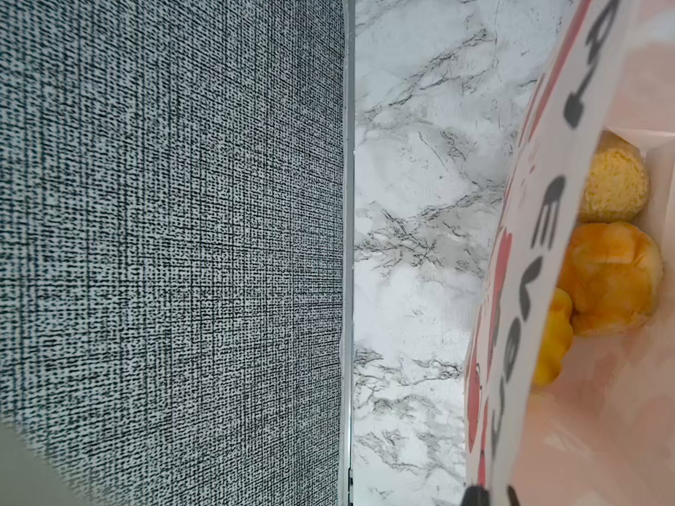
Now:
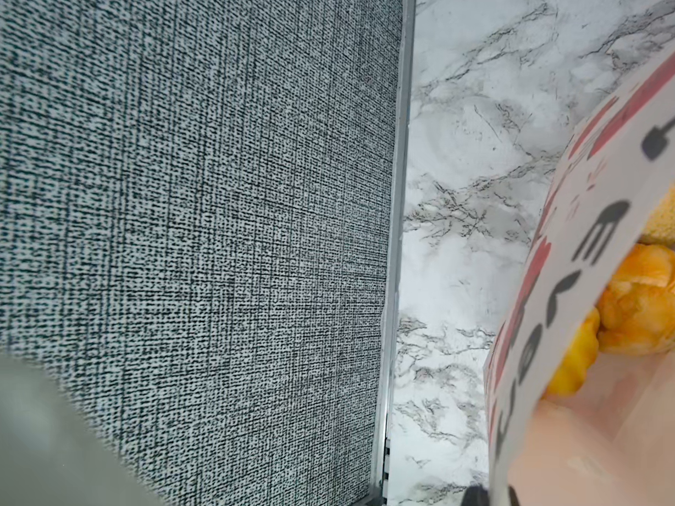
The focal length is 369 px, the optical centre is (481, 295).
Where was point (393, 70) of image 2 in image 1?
[338, 89]
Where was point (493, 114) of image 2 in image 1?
[438, 141]
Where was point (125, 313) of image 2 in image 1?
[44, 385]
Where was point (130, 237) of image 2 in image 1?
[43, 304]
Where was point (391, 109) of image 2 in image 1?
[338, 130]
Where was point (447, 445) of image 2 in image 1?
[409, 475]
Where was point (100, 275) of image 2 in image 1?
[9, 349]
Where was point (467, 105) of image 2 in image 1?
[412, 132]
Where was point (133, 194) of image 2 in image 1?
[43, 258]
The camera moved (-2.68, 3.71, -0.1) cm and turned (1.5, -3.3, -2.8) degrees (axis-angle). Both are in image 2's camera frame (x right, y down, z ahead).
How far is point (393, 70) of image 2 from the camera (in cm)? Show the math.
In image 1: (338, 89)
Lens distortion: small, but non-square pixels can throw off triangulation
Depth ~ 48.4 cm
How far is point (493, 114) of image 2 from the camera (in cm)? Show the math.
In image 1: (438, 141)
Lens distortion: small, but non-square pixels can throw off triangulation
Depth ~ 37.3 cm
